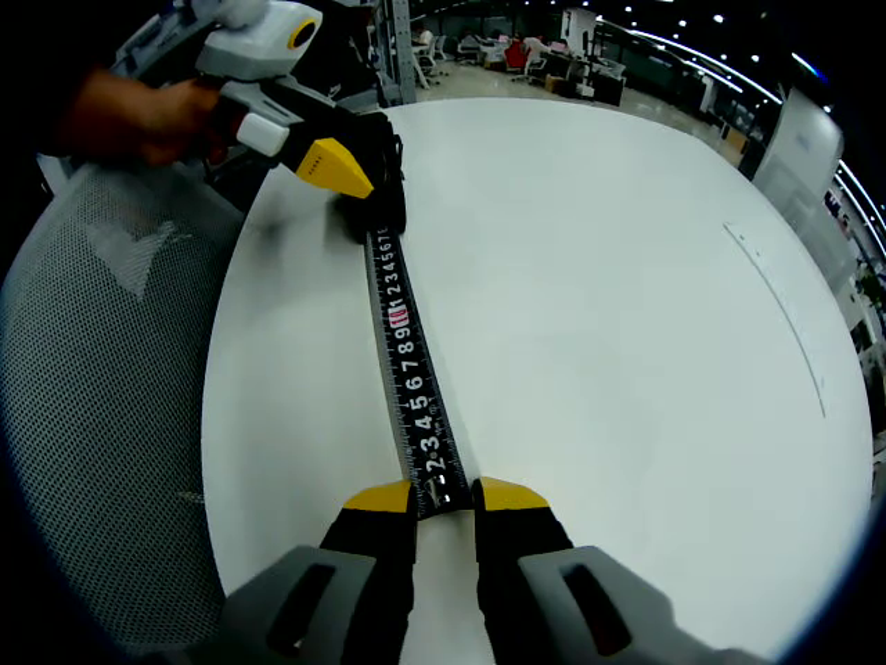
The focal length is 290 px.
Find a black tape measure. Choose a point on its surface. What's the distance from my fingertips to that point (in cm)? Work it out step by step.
Where the fingertips would meet: pixel (456, 476), depth ≈ 12.5 cm
Black tape measure: pixel (422, 432), depth ≈ 12.3 cm
Ahead = object depth − fingertip depth = 12.3 − 12.5 = -0.2 cm
Right of the fingertips ≈ -1.5 cm
Down from the fingertips ≈ -2.3 cm
Straight-line distance = √(ahead² + right² + down²) = √((-0.2)² + (-1.5)² + (-2.3)²) = 2.8 cm
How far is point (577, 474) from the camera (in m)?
0.125
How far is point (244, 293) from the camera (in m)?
0.192
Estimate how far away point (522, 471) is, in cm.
12.7
